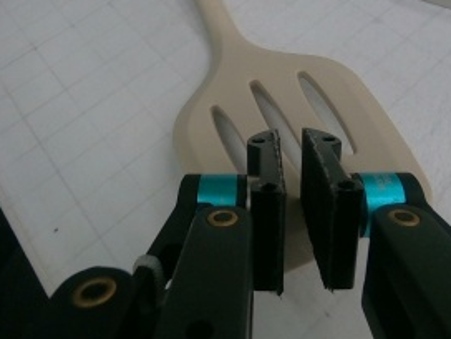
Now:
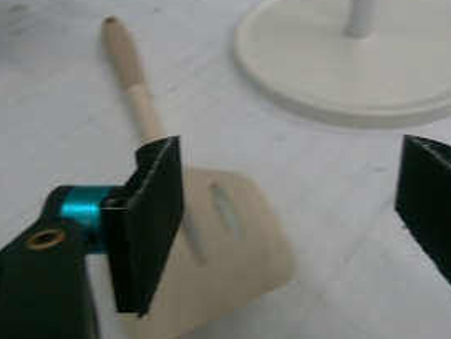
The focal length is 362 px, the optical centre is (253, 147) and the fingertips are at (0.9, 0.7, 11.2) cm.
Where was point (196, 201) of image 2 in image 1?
[283, 95]
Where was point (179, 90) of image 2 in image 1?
out of view
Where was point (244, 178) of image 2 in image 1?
[342, 69]
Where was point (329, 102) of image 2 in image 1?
out of view
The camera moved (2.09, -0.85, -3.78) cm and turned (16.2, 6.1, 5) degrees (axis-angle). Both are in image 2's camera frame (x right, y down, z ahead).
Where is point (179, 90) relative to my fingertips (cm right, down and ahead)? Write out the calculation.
Match in image 1: out of view, so can't triangulate
Estimated depth ≈ 27.8 cm
Right of the camera = (x − centre x) × depth / focal length = (179 − 253) × 27.8 / 362 = -5.7 cm
Down from the camera = (y − centre y) × depth / focal length = (90 − 147) × 27.8 / 362 = -4.4 cm
Offset = (right, down, depth) − fingertips = (-5.7, -4.4, 27.8) − (0.9, 0.7, 11.2) = (-6.6, -5.1, 16.6) cm
Is that point where the fingertips would close? no
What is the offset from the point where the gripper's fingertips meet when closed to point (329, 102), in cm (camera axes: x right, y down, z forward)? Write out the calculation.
Match in image 1: out of view, so can't triangulate
Estimated depth ≈ 24.5 cm
Right of the camera = (x − centre x) × depth / focal length = (329 − 253) × 24.5 / 362 = 5.1 cm
Down from the camera = (y − centre y) × depth / focal length = (102 − 147) × 24.5 / 362 = -3.0 cm
Offset = (right, down, depth) − fingertips = (5.1, -3.0, 24.5) − (0.9, 0.7, 11.2) = (4.2, -3.7, 13.3) cm
Is that point where the fingertips would close? no
